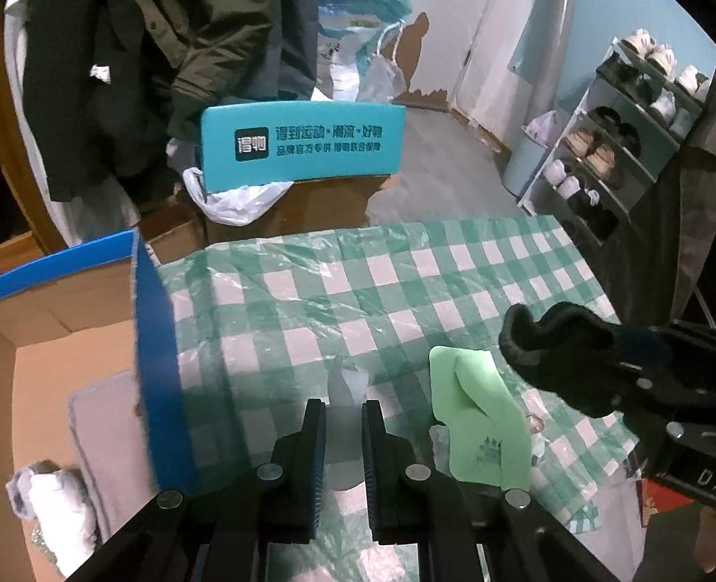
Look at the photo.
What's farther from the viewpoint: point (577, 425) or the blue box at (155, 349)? point (577, 425)
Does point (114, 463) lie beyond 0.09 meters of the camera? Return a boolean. true
